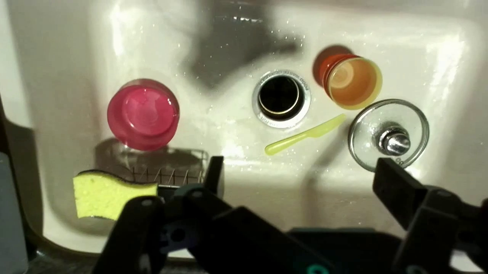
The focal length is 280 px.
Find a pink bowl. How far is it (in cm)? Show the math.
Location: (146, 113)
Opposite edges: (107, 115), (178, 115)
Apparent size = 178 - 107 = 71 px
Actual size ~ 12.2 cm
Distance from the camera = focal length * actual size / apparent size = 280 * 12.2 / 71 = 48.1 cm
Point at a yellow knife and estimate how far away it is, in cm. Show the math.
Location: (305, 135)
Opposite edges: (265, 152), (344, 119)
Apparent size = sqrt((344 - 265)**2 + (152 - 119)**2) = 86 px
Actual size ~ 17.1 cm
Distance from the camera = focal length * actual size / apparent size = 280 * 17.1 / 86 = 55.7 cm
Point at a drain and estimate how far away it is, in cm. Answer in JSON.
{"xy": [281, 99], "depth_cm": 54.8}
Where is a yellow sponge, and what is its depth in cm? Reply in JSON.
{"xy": [108, 194], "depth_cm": 40.7}
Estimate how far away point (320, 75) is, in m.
0.50
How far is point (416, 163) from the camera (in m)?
0.57
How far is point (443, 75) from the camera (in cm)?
51.0
